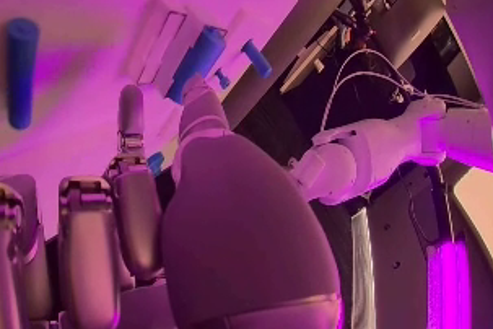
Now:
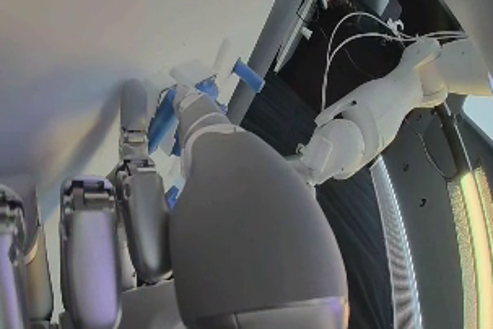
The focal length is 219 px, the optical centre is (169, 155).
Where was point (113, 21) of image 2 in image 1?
out of view
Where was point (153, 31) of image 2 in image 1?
out of view
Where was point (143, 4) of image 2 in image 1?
out of view
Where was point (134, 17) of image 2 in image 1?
out of view
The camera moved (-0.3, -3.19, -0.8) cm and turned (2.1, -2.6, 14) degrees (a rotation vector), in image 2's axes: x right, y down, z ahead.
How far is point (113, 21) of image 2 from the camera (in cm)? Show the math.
In image 1: out of view, so can't triangulate
Estimated depth ≈ 9.1 cm
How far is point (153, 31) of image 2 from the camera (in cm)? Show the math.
In image 1: out of view, so can't triangulate
Estimated depth ≈ 11.7 cm
